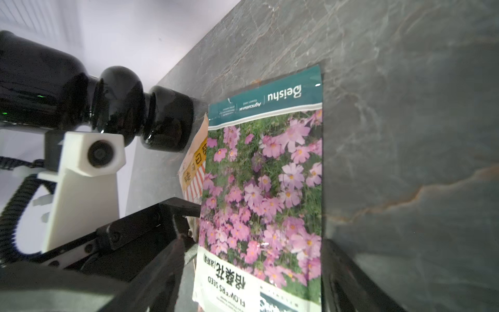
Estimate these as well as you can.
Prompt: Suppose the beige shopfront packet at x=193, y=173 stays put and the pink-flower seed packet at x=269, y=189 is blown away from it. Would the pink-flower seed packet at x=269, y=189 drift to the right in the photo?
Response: yes

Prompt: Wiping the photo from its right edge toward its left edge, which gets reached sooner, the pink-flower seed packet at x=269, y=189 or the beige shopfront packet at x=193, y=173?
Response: the pink-flower seed packet

